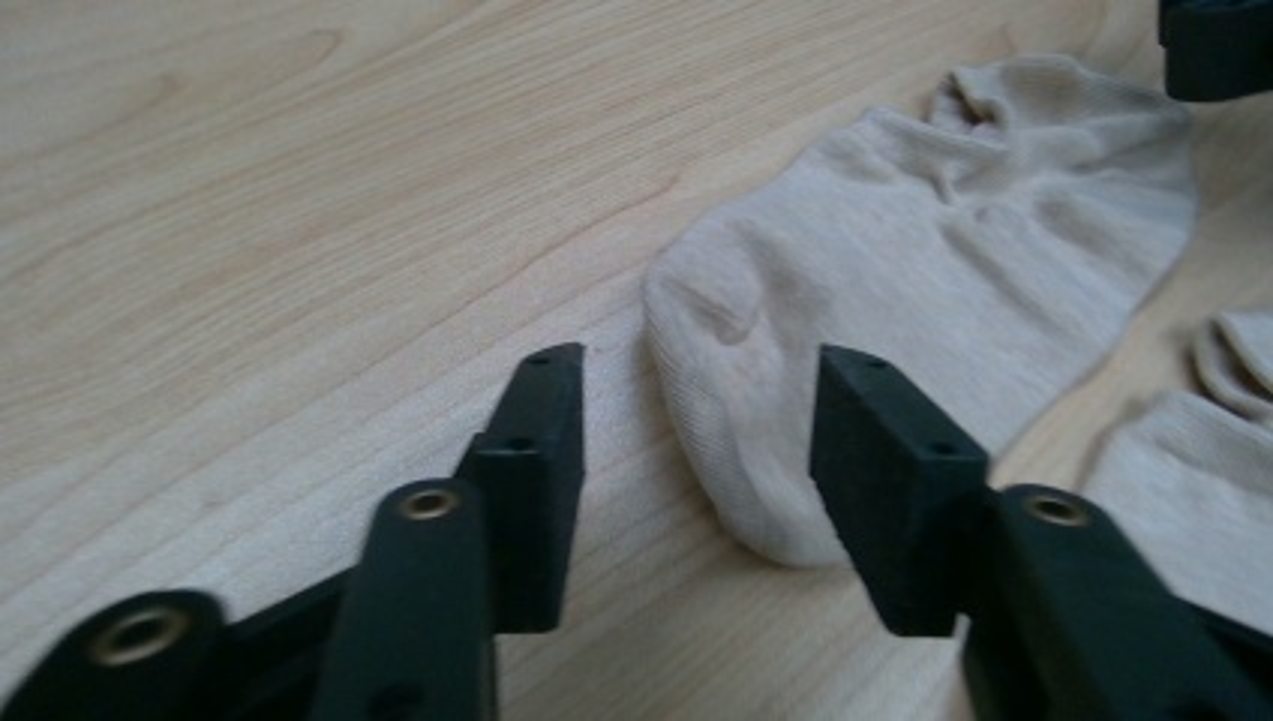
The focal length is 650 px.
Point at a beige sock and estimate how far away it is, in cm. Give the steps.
Pixel: (956, 244)
Opposite edges: (829, 137), (1025, 421)
Span in pixels = √((1025 - 829)² + (421 - 137)²) = 345 px
Actual span ≈ 8.5 cm
Depth = focal length × actual span / span in pixels = 650 × 8.5 / 345 = 16.0 cm
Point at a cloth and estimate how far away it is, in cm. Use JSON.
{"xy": [1181, 479], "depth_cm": 13.0}
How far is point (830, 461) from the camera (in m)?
0.090
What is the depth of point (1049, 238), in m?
0.161
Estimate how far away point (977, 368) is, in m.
0.139
